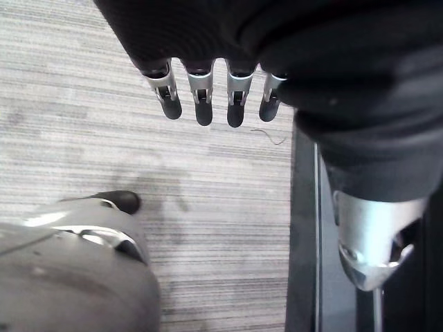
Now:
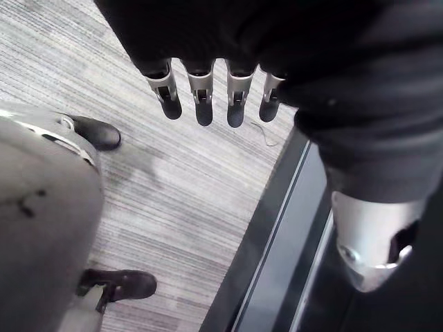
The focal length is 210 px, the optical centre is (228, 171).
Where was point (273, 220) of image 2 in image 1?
[312, 219]
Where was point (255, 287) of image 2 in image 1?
[322, 293]
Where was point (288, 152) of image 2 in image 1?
[299, 142]
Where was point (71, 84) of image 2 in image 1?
[76, 170]
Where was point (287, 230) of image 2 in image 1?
[331, 224]
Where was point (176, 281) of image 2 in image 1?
[242, 311]
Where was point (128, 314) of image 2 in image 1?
out of view
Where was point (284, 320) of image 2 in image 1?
[366, 314]
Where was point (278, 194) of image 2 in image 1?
[306, 189]
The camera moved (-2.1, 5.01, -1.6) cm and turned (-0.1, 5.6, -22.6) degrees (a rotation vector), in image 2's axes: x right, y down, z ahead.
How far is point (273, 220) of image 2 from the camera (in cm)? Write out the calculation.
Match in image 1: (312, 219)
Lens distortion: small
Without the rotation = (312, 219) rotated by (0.1, -5.6, 22.6) degrees = (266, 241)
Shift in y = 241 − 220 = 21 px
Pixels from centre = 241 − 171 = 70 px
Depth = (focal length × move down − pixels from centre × move ahead) / shift = (210 × 5.01 − 70 × (-1.6)) / 21 = (1052.1 − (-112)) / 21 = 1164.1 / 21 = 55.4 cm
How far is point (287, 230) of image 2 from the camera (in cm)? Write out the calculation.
Match in image 1: (331, 224)
Lens distortion: small
Without the rotation = (331, 224) rotated by (0.1, -5.6, 22.6) degrees = (280, 252)
Shift in y = 252 − 230 = 22 px
Pixels from centre = 252 − 171 = 81 px
Depth = (focal length × move down − pixels from centre × move ahead) / shift = (210 × 5.01 − 81 × (-1.6)) / 22 = (1052.1 − (-129.6)) / 22 = 1181.7 / 22 = 53.7 cm
